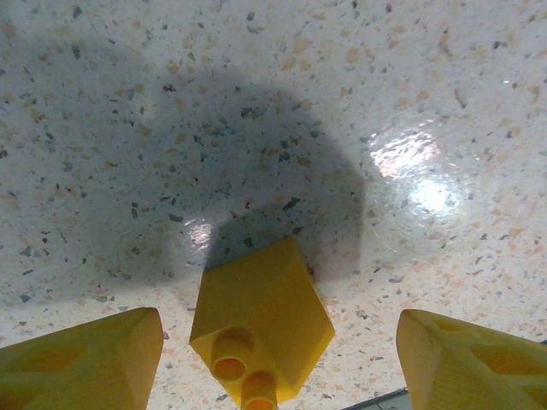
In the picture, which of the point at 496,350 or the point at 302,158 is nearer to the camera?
the point at 496,350

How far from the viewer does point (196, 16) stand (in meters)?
0.076

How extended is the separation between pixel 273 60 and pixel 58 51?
0.051 m

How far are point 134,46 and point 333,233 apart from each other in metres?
0.073

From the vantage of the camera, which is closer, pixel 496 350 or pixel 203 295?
pixel 496 350

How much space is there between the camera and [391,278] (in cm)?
11.1

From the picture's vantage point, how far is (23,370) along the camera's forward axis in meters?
0.062

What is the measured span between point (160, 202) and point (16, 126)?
39 mm

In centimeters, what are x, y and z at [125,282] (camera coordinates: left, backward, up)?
(4.7, -10.4, -2.4)

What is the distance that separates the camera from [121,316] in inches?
3.27

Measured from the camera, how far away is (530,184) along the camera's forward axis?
101mm

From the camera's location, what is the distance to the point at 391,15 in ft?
0.261

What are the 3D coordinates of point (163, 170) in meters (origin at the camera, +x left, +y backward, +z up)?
(0.030, -0.091, 0.009)

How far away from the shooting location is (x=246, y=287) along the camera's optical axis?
89 millimetres

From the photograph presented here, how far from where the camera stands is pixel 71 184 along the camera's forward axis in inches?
3.55

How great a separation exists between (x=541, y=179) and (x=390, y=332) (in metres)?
0.070
